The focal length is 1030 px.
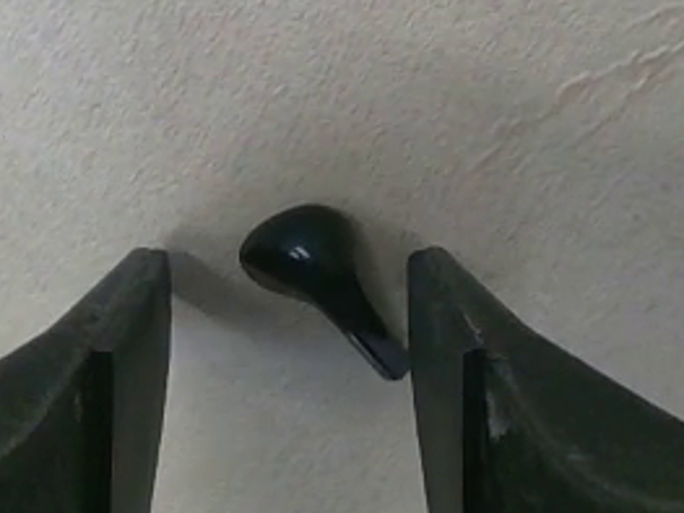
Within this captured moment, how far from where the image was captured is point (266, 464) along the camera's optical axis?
17.1cm

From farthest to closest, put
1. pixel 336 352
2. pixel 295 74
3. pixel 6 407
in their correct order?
pixel 336 352, pixel 295 74, pixel 6 407

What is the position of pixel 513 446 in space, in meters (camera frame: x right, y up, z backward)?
(0.013, -0.015, -0.081)

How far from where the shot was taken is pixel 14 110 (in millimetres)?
144

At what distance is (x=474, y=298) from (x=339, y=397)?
5.0 centimetres

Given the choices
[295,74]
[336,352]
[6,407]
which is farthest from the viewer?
[336,352]

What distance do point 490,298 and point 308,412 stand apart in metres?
0.054

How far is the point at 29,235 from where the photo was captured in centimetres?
15.3

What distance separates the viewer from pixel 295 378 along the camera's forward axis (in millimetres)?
164

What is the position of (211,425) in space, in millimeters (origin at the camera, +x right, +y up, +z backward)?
(-21, -27, -168)

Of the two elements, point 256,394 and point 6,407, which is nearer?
point 6,407

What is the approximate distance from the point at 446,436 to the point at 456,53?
0.055 m

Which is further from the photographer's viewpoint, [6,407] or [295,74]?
[295,74]

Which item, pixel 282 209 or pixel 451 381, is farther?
pixel 282 209

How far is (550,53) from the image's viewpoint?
13.8 cm

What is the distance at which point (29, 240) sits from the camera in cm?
15.4

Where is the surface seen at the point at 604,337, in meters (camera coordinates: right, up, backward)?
(0.040, -0.012, -0.158)

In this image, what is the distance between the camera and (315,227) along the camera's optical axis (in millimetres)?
148

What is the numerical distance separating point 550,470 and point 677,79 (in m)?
0.083

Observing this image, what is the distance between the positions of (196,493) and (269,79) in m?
0.074

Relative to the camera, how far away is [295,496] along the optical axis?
0.571 ft

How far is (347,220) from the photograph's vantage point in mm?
150
